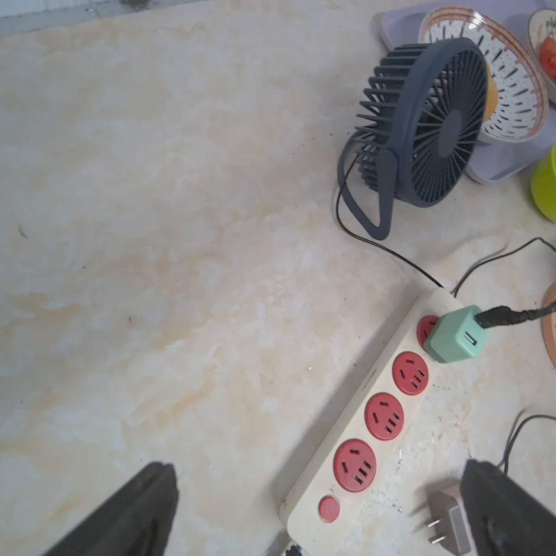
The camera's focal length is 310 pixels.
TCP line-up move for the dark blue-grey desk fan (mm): right by 100, then up by 89
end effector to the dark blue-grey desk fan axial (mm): 230
